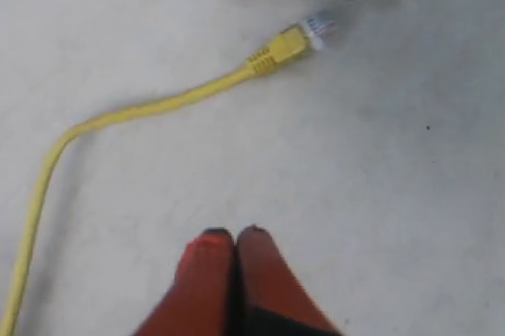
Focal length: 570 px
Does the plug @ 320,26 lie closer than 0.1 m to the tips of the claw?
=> no
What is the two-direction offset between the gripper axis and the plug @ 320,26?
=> 0.035 m to the right and 0.025 m up
